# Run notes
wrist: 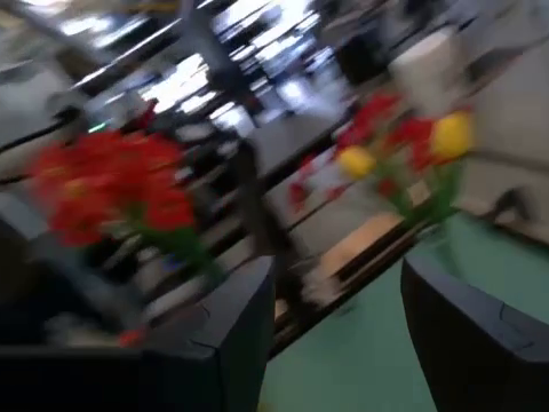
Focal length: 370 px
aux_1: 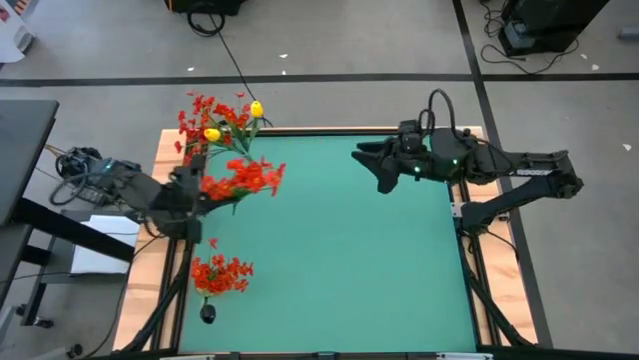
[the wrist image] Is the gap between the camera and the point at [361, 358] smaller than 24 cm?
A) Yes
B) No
B
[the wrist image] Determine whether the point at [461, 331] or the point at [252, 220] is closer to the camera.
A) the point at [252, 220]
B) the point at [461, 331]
B
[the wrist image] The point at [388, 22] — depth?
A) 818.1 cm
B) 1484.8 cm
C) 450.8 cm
C
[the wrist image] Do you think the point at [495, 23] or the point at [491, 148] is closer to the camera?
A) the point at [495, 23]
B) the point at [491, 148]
B
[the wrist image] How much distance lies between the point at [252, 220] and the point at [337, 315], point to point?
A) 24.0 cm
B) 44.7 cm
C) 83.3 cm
A
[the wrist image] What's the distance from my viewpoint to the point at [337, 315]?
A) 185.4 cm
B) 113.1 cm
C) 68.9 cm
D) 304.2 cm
C
